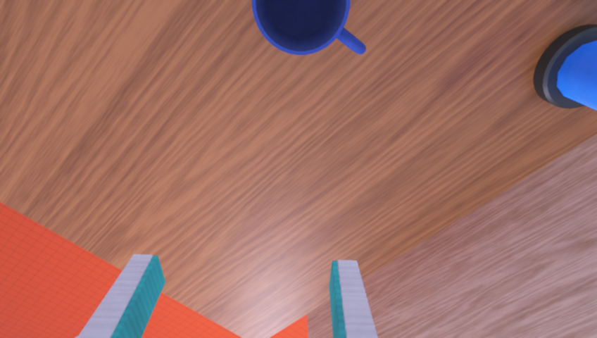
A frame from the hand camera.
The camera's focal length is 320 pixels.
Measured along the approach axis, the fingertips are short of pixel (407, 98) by 0.302 metres.
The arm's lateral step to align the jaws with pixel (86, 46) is 0.219 metres left.
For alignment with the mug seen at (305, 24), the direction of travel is right.
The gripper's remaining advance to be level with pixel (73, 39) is 0.296 metres.
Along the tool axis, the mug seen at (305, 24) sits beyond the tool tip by 0.298 metres.
